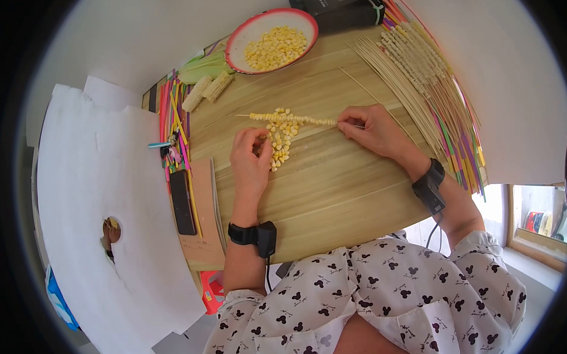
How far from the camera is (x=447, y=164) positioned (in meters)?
0.264

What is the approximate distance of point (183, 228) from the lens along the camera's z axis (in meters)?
0.407

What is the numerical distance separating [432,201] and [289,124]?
0.958ft

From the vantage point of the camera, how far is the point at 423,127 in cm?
27.9

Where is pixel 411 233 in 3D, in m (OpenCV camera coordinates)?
(0.760, 0.344, 0.868)

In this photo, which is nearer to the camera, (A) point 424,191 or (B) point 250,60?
(A) point 424,191

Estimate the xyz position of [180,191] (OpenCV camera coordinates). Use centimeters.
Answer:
(-25.9, 3.6, 40.7)

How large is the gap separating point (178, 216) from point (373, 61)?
58.9cm

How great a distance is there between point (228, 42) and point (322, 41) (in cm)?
21.9

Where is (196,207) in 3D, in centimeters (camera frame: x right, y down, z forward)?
(-20.7, 7.2, 39.6)

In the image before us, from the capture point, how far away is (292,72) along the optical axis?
1.152 feet

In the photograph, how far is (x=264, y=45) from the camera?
1.138 ft

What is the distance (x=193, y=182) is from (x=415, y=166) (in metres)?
0.459

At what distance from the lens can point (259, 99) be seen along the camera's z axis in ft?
1.219

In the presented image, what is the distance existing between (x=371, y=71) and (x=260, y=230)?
0.389 metres

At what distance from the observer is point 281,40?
0.331 m

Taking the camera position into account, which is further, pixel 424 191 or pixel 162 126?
pixel 162 126

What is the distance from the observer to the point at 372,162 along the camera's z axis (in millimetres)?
309

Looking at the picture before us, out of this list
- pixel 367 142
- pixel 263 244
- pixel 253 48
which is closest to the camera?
pixel 367 142

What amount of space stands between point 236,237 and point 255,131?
0.199 metres

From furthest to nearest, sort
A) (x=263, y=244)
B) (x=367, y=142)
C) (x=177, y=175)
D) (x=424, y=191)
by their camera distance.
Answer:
(x=177, y=175) > (x=263, y=244) > (x=367, y=142) > (x=424, y=191)

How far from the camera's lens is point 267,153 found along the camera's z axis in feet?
1.093

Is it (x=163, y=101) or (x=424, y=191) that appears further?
(x=163, y=101)
